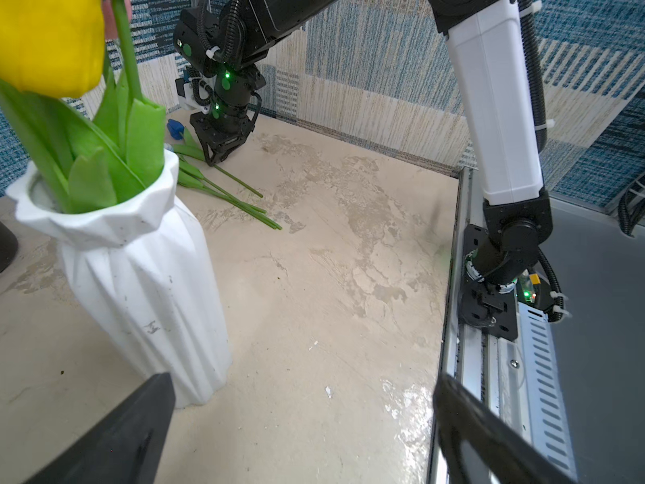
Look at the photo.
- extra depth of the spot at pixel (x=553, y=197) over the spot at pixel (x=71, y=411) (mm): 377
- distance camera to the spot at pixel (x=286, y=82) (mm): 706
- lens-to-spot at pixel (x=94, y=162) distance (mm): 95
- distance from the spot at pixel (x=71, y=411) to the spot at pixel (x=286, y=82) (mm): 733
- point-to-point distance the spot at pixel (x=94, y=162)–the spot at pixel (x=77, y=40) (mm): 38
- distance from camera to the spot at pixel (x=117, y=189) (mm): 123
